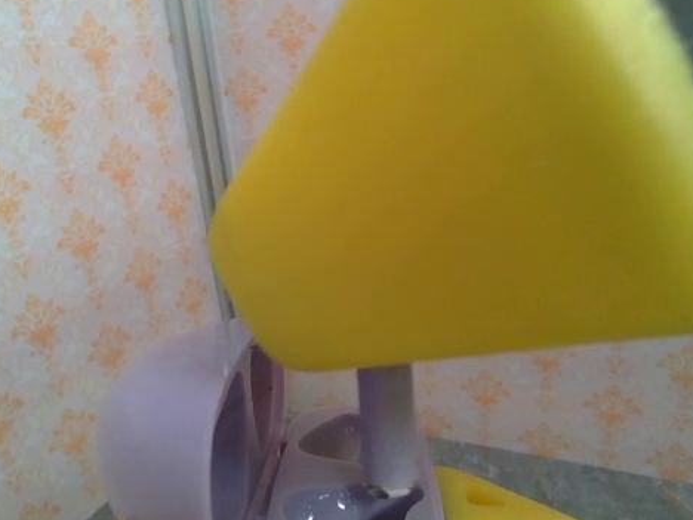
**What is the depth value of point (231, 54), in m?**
0.698 metres.

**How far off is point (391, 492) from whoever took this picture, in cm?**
6.6 centimetres.

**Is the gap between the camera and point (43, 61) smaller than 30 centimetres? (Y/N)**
N.

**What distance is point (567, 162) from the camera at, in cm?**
3.4 centimetres.

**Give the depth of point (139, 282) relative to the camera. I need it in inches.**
26.0 inches.

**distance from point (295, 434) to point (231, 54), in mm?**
687 millimetres.

